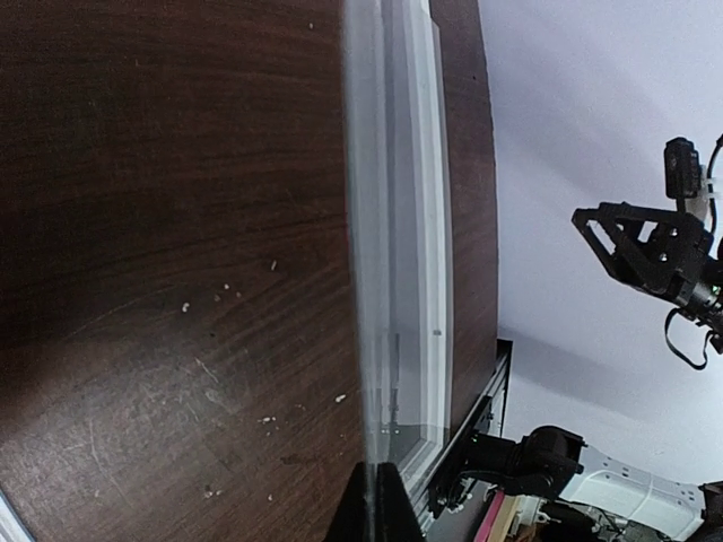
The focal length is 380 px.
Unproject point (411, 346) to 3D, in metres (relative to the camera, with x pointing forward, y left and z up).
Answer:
(0.312, -0.034, -0.053)

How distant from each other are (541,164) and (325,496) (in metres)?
0.50

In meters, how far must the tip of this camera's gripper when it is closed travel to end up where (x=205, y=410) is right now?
0.09

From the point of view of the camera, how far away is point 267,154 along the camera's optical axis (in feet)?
0.54

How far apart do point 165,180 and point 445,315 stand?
0.25m

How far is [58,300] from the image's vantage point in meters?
0.10

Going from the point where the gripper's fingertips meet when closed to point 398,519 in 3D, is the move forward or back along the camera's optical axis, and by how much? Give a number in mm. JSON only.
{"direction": "back", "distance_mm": 28}

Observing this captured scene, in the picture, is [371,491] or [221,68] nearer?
[371,491]

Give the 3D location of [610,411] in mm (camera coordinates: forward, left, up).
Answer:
(539, -411, -222)

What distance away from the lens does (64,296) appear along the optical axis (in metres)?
0.10

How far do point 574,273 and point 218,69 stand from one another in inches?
21.25

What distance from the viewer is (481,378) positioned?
1.634 ft

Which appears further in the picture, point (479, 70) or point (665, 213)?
point (479, 70)

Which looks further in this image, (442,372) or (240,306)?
(442,372)

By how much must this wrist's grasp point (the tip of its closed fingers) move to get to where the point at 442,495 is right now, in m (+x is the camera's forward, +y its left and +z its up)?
(0.316, -0.085, -0.207)

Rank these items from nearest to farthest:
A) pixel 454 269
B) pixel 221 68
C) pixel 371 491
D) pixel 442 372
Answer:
pixel 371 491, pixel 221 68, pixel 442 372, pixel 454 269

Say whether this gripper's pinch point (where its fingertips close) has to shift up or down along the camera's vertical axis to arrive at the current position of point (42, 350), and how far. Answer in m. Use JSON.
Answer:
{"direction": "up", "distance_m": 0.031}

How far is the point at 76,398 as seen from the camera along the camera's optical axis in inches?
3.92

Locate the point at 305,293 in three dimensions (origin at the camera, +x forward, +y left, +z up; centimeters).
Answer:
(19.7, 3.4, -0.6)

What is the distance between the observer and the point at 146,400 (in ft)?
0.41

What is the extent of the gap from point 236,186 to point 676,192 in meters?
0.35

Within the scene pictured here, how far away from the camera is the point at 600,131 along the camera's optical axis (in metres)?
0.44

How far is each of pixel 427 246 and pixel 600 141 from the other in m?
0.35

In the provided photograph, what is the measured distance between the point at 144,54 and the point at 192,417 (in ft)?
0.48

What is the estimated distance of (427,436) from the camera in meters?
0.34

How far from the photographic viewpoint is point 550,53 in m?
0.44

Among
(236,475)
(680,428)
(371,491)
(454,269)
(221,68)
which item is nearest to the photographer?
(371,491)
